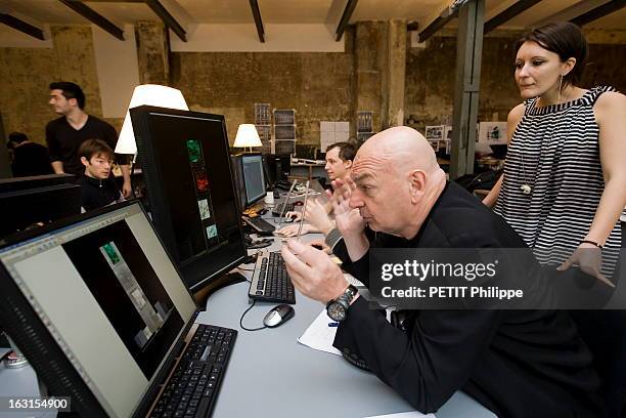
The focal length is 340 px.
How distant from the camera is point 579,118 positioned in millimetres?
1333

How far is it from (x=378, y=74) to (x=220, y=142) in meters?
6.49

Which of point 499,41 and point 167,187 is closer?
point 167,187

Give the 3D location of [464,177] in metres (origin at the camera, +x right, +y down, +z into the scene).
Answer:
(1.45, -0.30, 3.29)

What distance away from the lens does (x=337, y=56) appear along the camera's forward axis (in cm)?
720

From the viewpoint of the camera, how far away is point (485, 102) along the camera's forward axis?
25.3 feet

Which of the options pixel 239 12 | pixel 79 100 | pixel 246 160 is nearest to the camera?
pixel 246 160

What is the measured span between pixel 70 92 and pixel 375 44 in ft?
18.6

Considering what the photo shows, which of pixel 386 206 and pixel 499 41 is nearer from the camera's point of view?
pixel 386 206

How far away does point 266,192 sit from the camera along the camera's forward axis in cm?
331

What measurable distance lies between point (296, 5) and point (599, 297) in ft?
20.7

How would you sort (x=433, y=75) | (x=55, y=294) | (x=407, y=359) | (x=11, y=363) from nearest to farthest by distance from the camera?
1. (x=55, y=294)
2. (x=407, y=359)
3. (x=11, y=363)
4. (x=433, y=75)

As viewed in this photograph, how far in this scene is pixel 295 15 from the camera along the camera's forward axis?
21.5 ft

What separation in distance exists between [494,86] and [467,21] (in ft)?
16.3

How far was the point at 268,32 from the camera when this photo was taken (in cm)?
705

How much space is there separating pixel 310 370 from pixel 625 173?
1.27m

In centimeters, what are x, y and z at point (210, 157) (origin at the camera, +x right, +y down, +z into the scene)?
(-38, -19, 129)

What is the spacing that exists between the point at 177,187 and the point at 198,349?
1.63 feet

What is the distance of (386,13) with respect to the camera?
657 cm

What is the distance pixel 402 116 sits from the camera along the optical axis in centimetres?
713

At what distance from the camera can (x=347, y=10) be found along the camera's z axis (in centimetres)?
566

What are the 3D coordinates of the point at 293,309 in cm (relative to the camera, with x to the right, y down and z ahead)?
(-6, 32, 108)

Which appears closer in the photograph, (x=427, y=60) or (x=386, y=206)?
(x=386, y=206)
